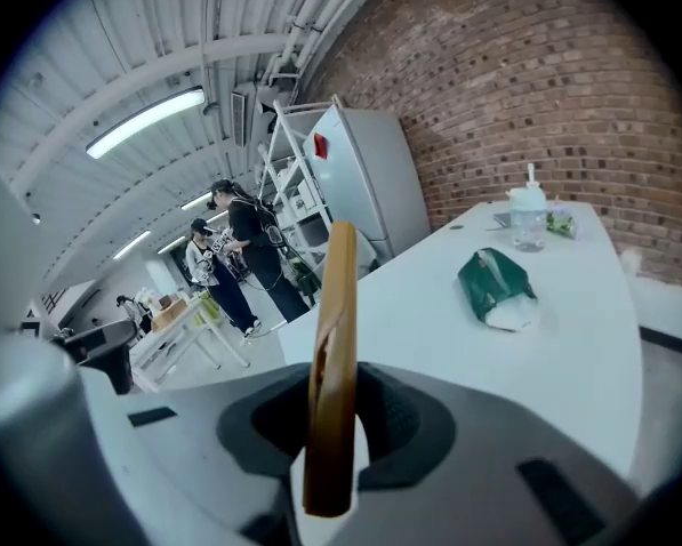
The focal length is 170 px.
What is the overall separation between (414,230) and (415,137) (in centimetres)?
71.0

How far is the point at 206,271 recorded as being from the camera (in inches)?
65.28

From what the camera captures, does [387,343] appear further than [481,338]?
Yes

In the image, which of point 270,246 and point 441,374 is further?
point 270,246

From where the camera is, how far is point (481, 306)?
0.20 meters

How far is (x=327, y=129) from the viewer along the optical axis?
881 millimetres

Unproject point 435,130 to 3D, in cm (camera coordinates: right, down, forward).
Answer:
(64.1, -97.0, 89.5)

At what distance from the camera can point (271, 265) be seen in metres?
1.37

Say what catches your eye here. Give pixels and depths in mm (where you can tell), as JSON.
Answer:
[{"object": "calculator", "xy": [336, 346]}, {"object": "rough brick wall", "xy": [547, 82]}, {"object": "crumpled green pouch", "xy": [494, 283], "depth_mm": 191}, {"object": "smooth tabletop", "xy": [547, 358]}, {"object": "clear bottle", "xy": [529, 222]}]

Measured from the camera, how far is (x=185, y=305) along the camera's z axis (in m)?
1.16

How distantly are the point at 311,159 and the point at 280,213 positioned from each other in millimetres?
1692

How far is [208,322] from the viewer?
1228 millimetres

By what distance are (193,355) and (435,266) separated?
3.21 metres

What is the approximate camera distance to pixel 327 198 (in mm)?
1299

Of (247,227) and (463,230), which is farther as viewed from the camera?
(247,227)

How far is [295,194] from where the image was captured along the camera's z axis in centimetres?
214.2

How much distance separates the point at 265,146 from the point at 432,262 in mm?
2581

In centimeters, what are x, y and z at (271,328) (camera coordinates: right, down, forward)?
(-87.9, 69.7, 203.5)
